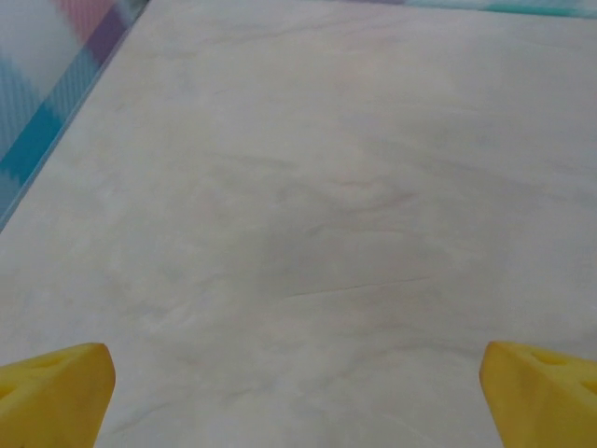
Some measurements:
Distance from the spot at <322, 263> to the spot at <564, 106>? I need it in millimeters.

257

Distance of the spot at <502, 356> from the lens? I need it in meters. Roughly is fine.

0.08

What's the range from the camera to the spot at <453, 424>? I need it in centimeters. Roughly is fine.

22

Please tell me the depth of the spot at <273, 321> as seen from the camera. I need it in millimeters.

253

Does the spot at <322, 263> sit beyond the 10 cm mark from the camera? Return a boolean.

true

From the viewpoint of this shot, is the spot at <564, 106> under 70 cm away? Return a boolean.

true

